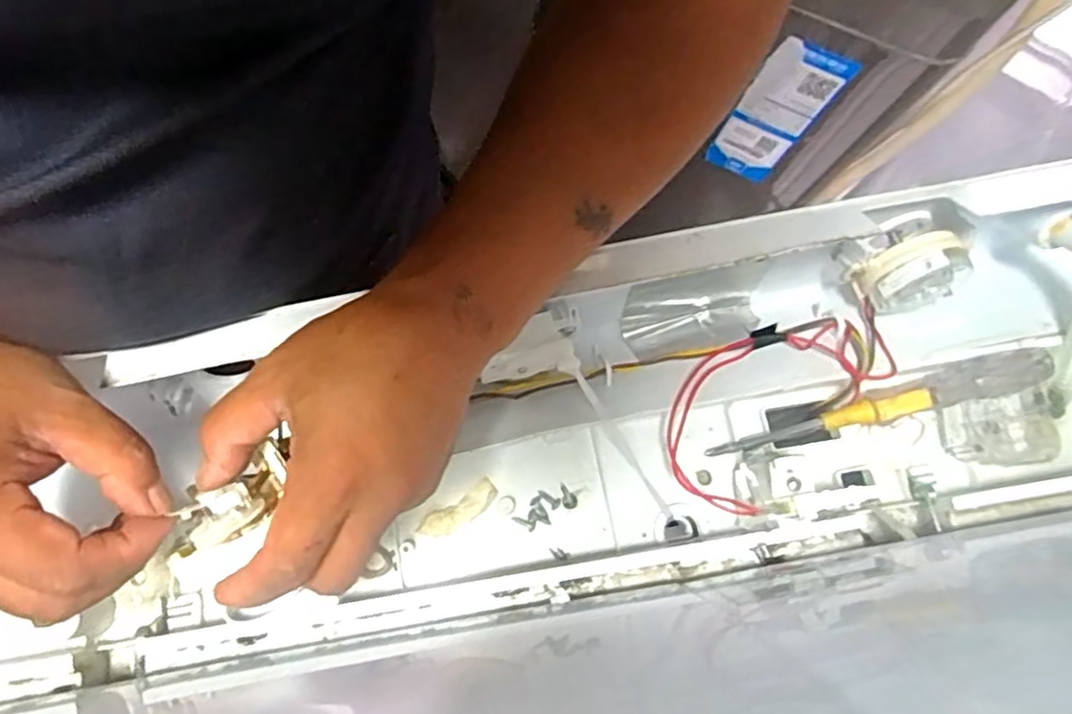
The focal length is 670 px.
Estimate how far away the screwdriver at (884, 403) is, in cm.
39.6
